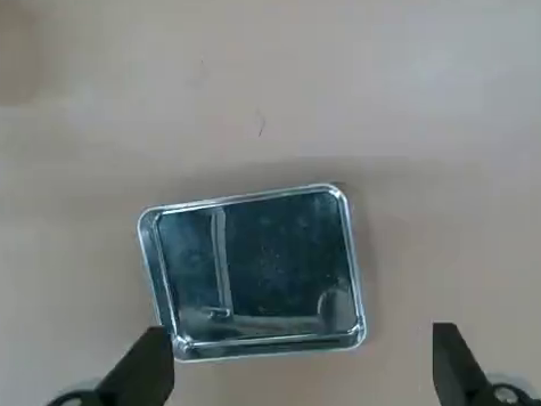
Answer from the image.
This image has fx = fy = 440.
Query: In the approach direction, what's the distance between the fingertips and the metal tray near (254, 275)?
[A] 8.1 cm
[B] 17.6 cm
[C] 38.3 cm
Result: C
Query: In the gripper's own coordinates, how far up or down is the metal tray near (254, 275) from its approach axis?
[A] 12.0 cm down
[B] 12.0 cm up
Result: A
